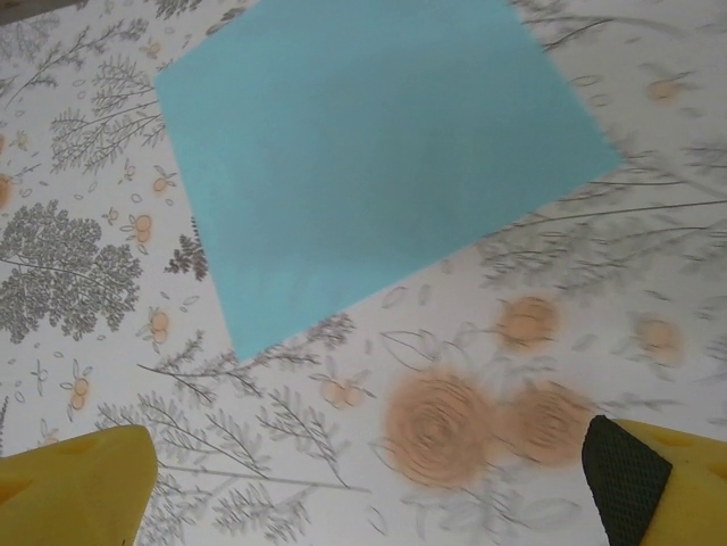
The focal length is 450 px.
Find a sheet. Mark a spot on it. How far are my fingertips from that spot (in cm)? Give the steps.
Where the fingertips would meet: pixel (372, 441), depth ≈ 9.3 cm
Sheet: pixel (375, 149), depth ≈ 21.3 cm
Forward = object depth - fingertip depth = 21.3 - 9.3 = 12.0 cm
Right of the fingertips ≈ 0.3 cm
Down from the fingertips ≈ -9.5 cm
Distance = √(forward² + right² + down²) = √(12.0² + 0.3² + (-9.5)²) = 15.3 cm
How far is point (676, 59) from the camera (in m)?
0.177
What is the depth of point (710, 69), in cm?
17.2
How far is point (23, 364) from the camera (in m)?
0.262
